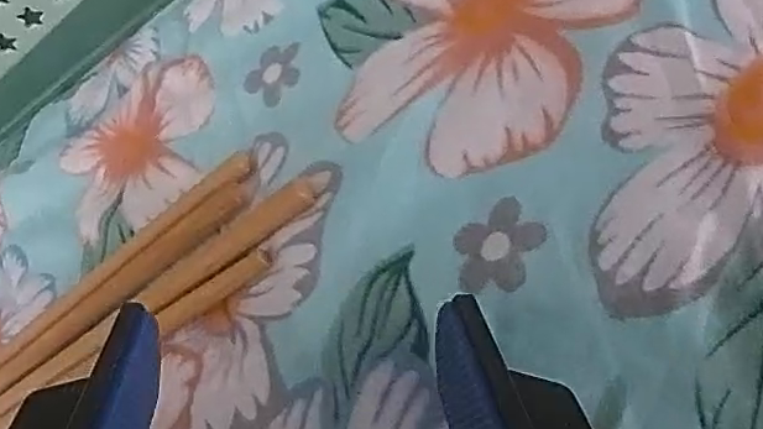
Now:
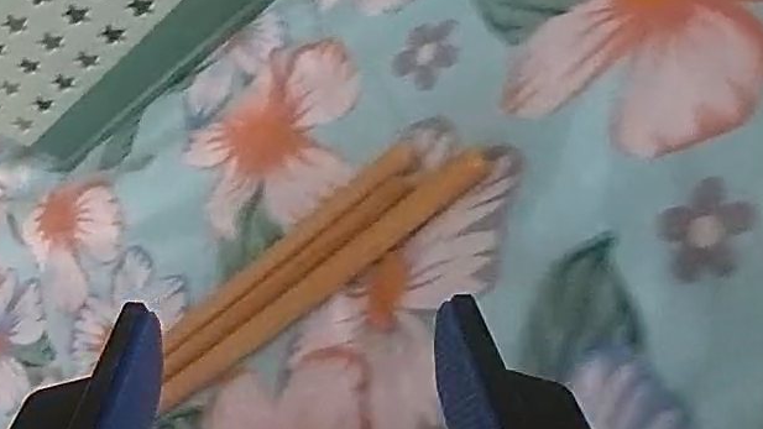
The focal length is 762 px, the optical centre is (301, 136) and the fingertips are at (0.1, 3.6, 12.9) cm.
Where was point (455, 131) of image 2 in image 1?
[288, 146]
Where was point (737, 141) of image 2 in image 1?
[538, 164]
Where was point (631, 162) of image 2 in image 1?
[438, 180]
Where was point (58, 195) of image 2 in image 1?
out of view
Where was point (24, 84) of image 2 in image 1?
out of view
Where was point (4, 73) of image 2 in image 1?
out of view
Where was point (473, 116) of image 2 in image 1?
[305, 133]
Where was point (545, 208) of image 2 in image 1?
[360, 222]
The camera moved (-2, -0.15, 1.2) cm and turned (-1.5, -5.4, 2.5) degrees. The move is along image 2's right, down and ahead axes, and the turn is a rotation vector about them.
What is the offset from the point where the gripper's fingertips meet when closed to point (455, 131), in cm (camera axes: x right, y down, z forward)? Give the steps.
Same point in image 1: (288, 146)
Lens distortion: small
Corrected for the turn = (288, 146) rotated by (1.5, 5.4, -2.5) degrees = (360, 125)
Shift in x = 360 − 455 = -95 px
Pixels from centre = 360 − 301 = 59 px
Depth = (focal length × move right − pixels from centre × move ahead) / shift = (762 × (-2) − 59 × 1.2) / (-95) = (-1524 − 70.8) / (-95) = -1594.8 / (-95) = 16.8 cm
Right of the camera = (x − centre x) × depth / focal length = (455 − 301) × 16.8 / 762 = 3.4 cm
Down from the camera = (y − centre y) × depth / focal length = (131 − 136) × 16.8 / 762 = -0.1 cm
From the fingertips = (right, down, depth) − fingertips = (3.4, -0.1, 16.8) − (0.1, 3.6, 12.9) = (3.3, -3.7, 3.9) cm
Would closing now pinch that exact spot? no
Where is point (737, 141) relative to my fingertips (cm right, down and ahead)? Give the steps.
Same point in image 1: (538, 164)
Lens distortion: too large to triangulate
Depth ≈ 11.4 cm
Right of the camera ≈ 7.4 cm
Down from the camera ≈ 0.1 cm
From the fingertips = (right, down, depth) − fingertips = (7.4, 0.1, 11.4) − (0.1, 3.6, 12.9) = (7.3, -3.5, -1.5) cm
Would closing now pinch that exact spot? no
